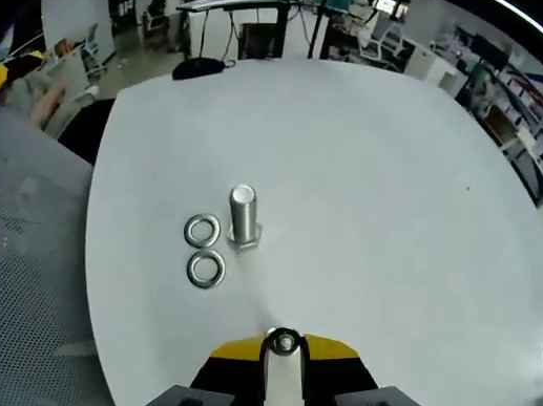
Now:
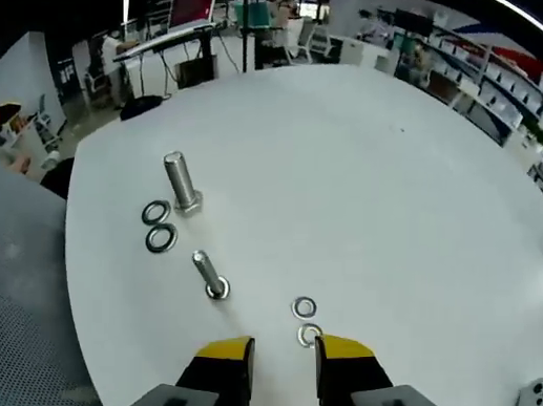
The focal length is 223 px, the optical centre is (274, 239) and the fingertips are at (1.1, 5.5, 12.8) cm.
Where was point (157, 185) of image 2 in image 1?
[205, 189]
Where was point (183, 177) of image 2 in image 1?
[249, 218]
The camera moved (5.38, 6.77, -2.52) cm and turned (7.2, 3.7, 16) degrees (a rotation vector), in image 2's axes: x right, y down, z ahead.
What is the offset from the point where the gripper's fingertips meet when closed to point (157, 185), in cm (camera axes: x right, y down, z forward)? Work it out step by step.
Match in image 1: (205, 189)
Lens distortion: too large to triangulate
Depth ≈ 24.5 cm
Right of the camera ≈ -14.8 cm
Down from the camera ≈ -6.9 cm
Offset = (right, down, depth) - fingertips = (-14.8, -6.9, 24.5) - (1.1, 5.5, 12.8) = (-15.9, -12.4, 11.7) cm
Between the fingers? no
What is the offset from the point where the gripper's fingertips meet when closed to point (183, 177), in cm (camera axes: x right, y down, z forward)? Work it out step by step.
Match in image 1: (249, 218)
Lens distortion: too large to triangulate
Depth ≈ 18.5 cm
Right of the camera ≈ -8.3 cm
Down from the camera ≈ -5.7 cm
Offset = (right, down, depth) - fingertips = (-8.3, -5.7, 18.5) - (1.1, 5.5, 12.8) = (-9.4, -11.2, 5.7) cm
Between the fingers? no
